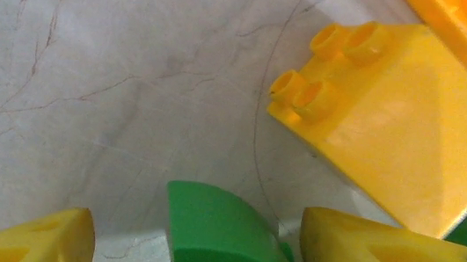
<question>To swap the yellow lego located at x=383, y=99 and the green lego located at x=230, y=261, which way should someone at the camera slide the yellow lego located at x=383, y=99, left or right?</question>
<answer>left</answer>
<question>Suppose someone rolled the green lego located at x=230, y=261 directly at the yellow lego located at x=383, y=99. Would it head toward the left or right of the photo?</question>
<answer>right</answer>
